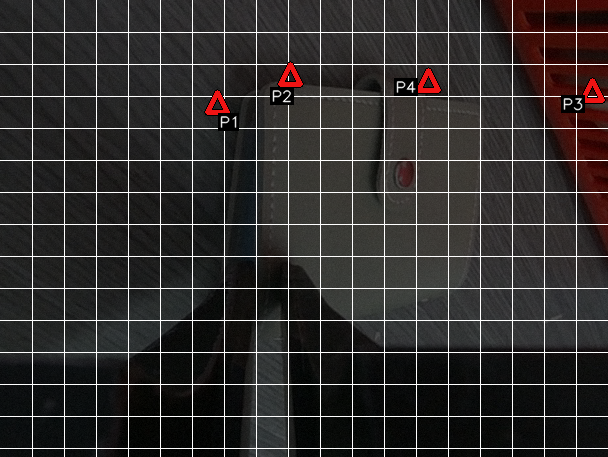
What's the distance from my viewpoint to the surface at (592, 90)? 0.201 metres
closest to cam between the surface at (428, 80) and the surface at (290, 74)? the surface at (290, 74)
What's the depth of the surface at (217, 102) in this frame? 0.145 metres
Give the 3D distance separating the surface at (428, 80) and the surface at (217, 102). 0.092 metres
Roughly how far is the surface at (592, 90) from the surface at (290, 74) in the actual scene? 0.123 metres
